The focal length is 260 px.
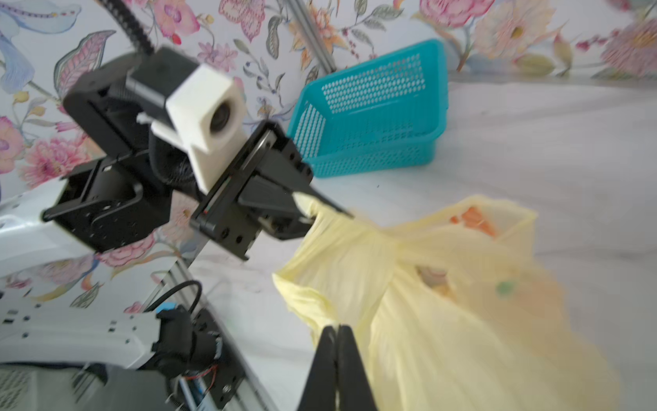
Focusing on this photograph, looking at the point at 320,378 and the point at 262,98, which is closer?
the point at 320,378

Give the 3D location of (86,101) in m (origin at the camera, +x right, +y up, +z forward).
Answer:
(-0.165, 0.066, 0.181)

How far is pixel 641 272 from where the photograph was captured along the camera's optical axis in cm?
30.9

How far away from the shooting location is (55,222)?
0.723ft

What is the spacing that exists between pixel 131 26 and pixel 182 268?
72.5cm

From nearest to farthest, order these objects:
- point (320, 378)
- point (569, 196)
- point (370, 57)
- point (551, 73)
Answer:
point (320, 378), point (569, 196), point (551, 73), point (370, 57)

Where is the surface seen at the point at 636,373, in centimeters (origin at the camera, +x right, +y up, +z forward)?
(32.9, -16.7, 27.9)

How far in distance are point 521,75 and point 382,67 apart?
0.954 ft

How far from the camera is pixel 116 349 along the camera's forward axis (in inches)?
15.50

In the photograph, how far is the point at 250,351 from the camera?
1.714 feet

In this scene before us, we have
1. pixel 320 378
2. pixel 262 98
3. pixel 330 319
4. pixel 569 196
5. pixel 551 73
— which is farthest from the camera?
pixel 262 98

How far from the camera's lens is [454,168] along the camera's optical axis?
49.0 centimetres

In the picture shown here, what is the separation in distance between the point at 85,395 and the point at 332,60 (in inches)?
43.16

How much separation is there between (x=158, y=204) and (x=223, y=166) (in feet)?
0.296

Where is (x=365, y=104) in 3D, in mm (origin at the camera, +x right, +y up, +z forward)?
(97, 250, 677)

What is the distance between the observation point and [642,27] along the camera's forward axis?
0.375 metres

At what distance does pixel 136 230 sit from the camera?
0.243 metres

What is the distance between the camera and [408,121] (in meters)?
0.599

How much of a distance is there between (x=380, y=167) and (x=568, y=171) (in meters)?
0.308

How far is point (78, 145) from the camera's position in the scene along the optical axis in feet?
1.847

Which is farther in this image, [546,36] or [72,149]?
[72,149]

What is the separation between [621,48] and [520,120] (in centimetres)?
17.0

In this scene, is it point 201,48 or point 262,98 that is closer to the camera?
point 201,48
